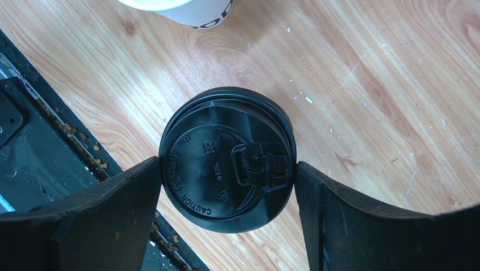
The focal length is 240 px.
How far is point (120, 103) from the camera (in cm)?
26.6
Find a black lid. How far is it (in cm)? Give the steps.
Location: (227, 155)
Edges: (227, 87), (227, 232)
Size in the image = 232 - 87 = 145 px
Physical size ~ 8.4 cm
Depth = focal length * physical size / size in the image = 240 * 8.4 / 145 = 13.9 cm
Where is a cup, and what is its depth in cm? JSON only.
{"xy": [200, 14], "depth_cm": 17.5}
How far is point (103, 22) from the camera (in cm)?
25.2
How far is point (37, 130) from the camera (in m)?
0.286
